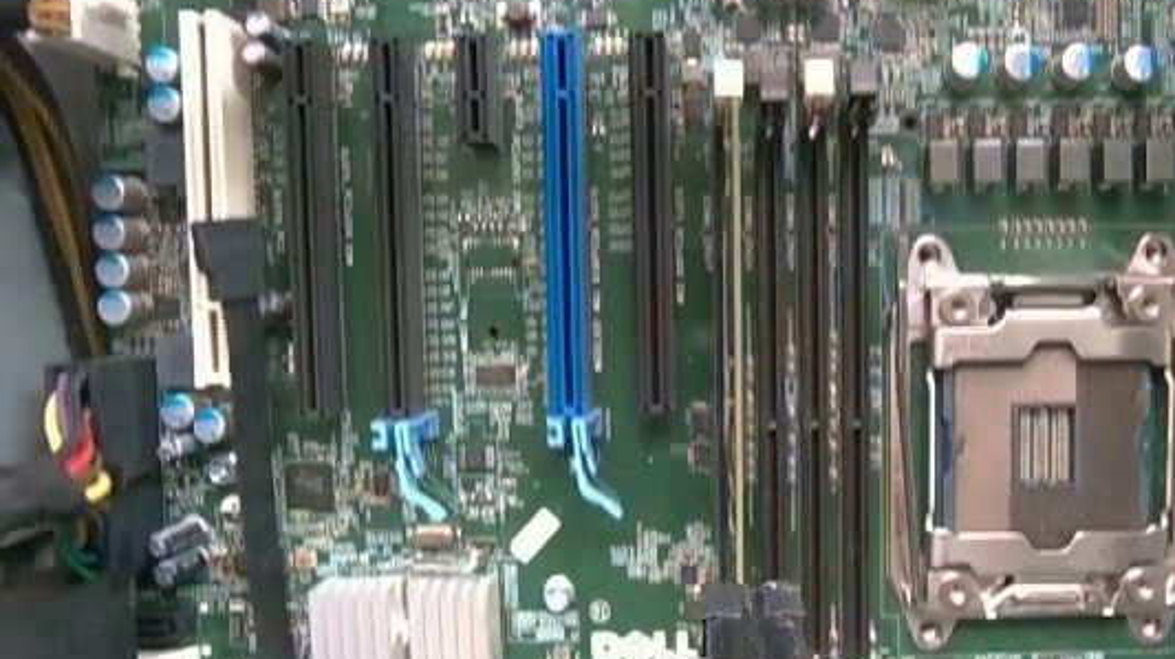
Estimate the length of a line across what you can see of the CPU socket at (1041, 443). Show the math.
Real span ≈ 8.4 cm
Edges: (1039, 274), (1045, 616)
Span in pixels = √((1045 - 1039)² + (616 - 274)²) = 342 px
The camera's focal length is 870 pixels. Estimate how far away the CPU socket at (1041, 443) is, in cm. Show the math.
Depth = focal length × real span / span in pixels = 870 × 8.4 / 342 = 21.4 cm
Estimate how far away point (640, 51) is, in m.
0.202
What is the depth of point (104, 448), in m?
0.193
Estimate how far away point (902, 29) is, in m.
0.210
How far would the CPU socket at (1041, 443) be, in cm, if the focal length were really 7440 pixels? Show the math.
Depth = focal length × real span / span in pixels = 7440 × 8.4 / 342 = 182.7 cm
